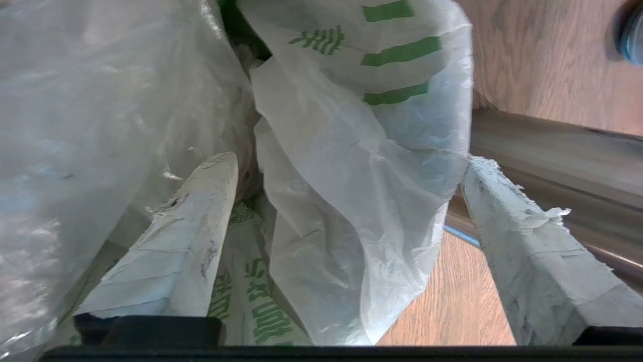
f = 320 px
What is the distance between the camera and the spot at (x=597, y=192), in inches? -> 14.1 inches
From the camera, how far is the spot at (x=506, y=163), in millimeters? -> 450 millimeters
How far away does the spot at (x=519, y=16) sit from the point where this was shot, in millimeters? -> 496 millimeters
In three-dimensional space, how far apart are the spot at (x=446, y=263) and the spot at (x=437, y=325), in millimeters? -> 168 millimeters
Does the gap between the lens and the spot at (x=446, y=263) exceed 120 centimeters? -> nope
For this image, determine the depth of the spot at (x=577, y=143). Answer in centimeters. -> 39.9 centimeters
